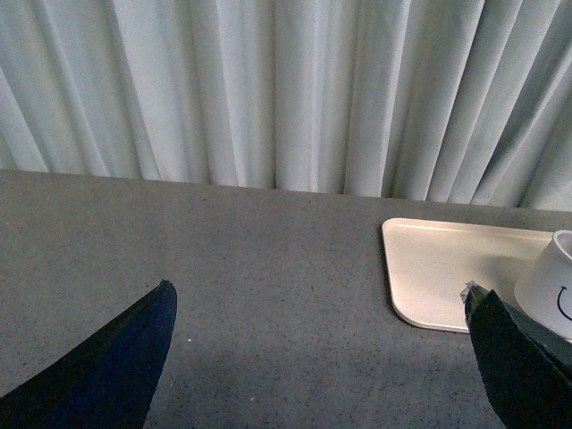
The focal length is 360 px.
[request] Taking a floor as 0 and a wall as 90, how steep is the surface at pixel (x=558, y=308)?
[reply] approx. 89 degrees
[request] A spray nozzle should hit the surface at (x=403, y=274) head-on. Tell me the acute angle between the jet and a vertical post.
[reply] approx. 3 degrees
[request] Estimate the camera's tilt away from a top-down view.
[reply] approx. 61 degrees
